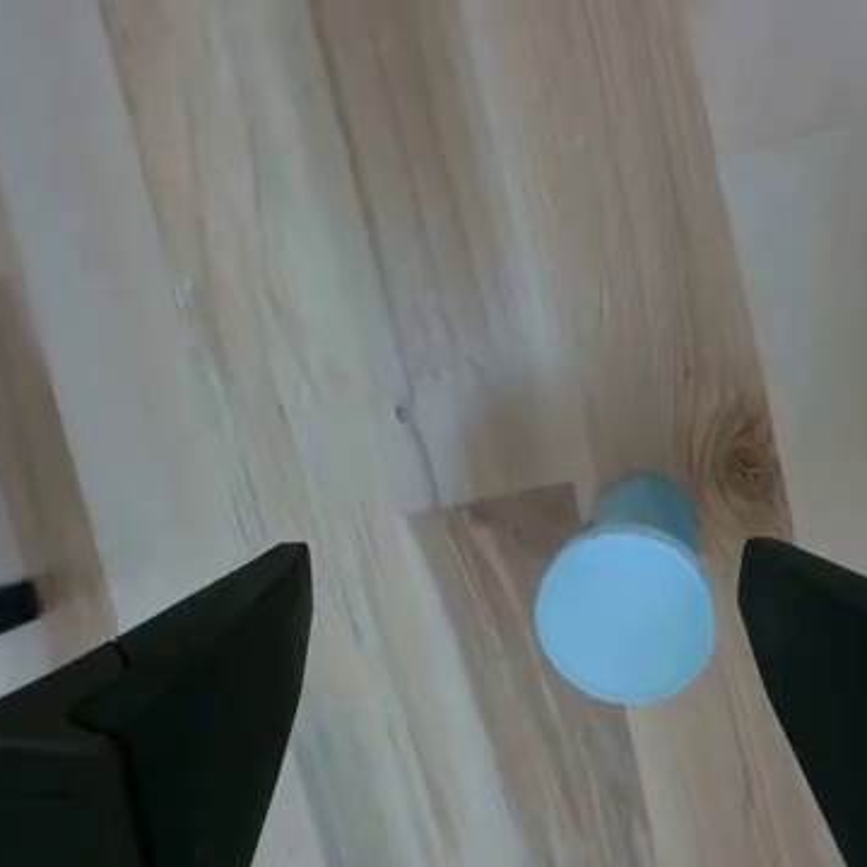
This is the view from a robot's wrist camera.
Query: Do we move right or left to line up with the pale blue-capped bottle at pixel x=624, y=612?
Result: right
